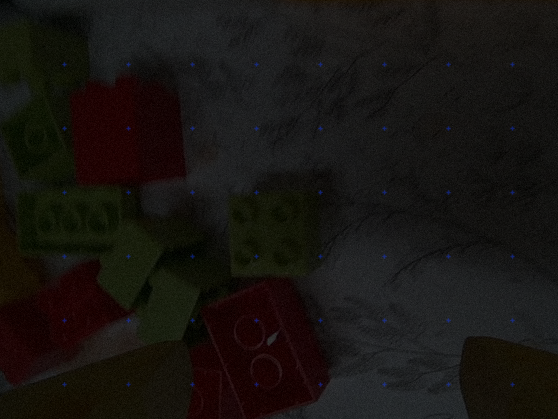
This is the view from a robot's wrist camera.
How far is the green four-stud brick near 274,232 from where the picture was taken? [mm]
160 millimetres.
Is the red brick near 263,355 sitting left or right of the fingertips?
Left.
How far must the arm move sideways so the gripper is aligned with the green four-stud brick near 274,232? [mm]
Left 18 millimetres.
